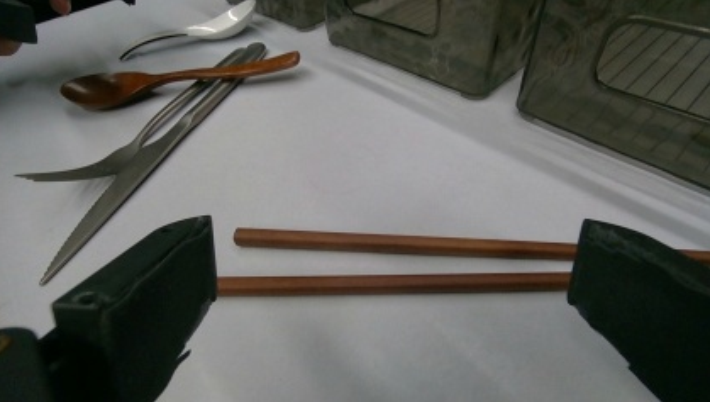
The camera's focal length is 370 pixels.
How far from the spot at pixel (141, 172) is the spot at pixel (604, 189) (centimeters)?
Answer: 24.5 centimeters
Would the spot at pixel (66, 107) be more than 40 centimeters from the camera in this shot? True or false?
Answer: false
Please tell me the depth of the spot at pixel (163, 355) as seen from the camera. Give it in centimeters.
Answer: 6.9 centimeters
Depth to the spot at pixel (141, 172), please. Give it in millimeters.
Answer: 215 millimeters
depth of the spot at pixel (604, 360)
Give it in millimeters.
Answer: 122 millimeters
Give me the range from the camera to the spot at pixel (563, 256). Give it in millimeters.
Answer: 150 millimeters
